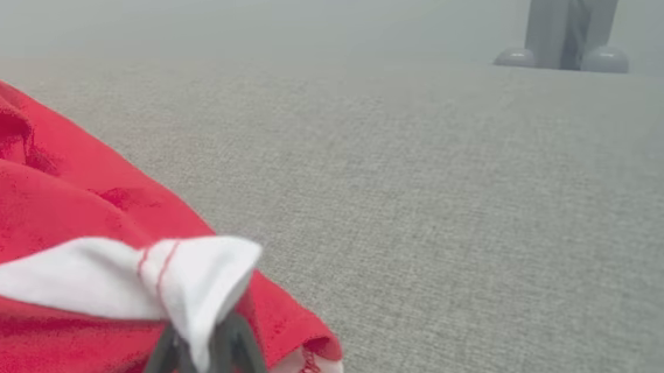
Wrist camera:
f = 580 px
Query: Based on this photo, what's the distance between pixel (586, 197) and pixel (116, 71)? Report lengths in cm.
Result: 31
Query: Based on this photo, what's the distance between pixel (246, 194) and pixel (287, 69)? Report lengths in cm.
Result: 15
Query: Based on this photo, what's the distance between pixel (54, 298) and pixel (416, 350)? Report lengths in cm.
Result: 11
Query: Distance of pixel (246, 194) from the lens? Report lengths in cm.
Result: 26
Query: Guess how far pixel (416, 350) is from the lens. Report lengths in cm.
Result: 18
Query: Which is closer: pixel (586, 197), pixel (116, 71)?
Result: pixel (586, 197)
Query: What is the distance between the camera and pixel (287, 69)? Report lengths in cm.
Result: 38
